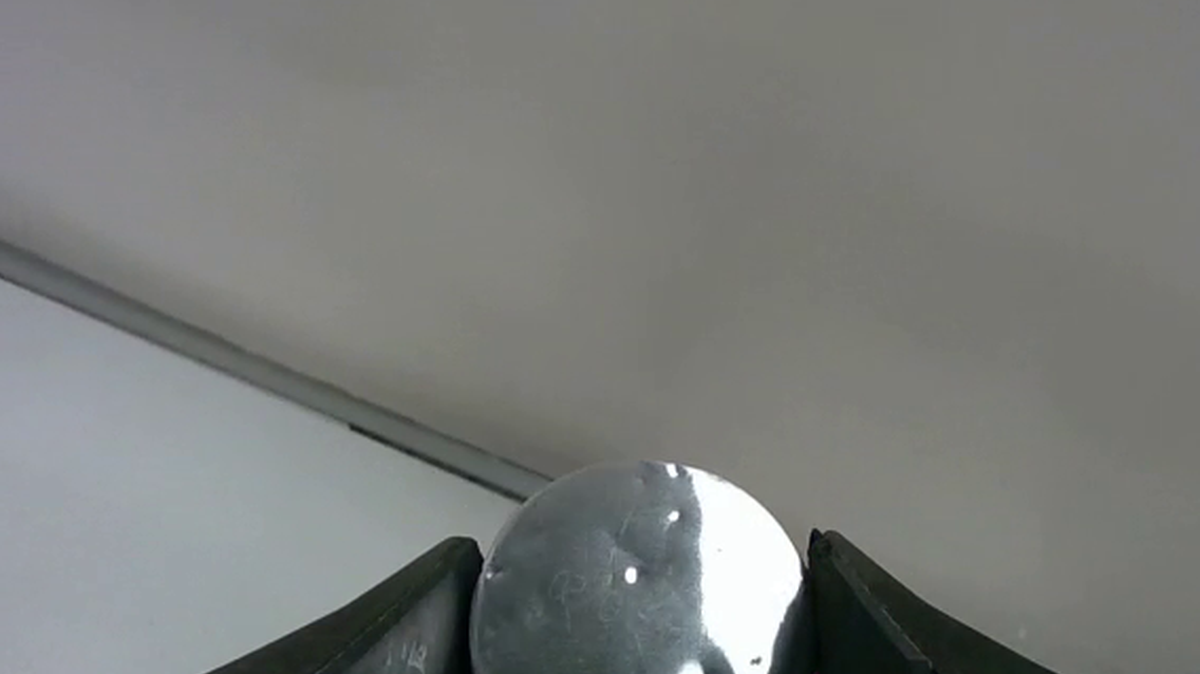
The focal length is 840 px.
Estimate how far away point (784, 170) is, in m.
0.304
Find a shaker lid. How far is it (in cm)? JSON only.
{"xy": [645, 645], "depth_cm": 13.5}
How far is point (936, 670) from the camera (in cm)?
8.4
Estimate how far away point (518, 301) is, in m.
0.411
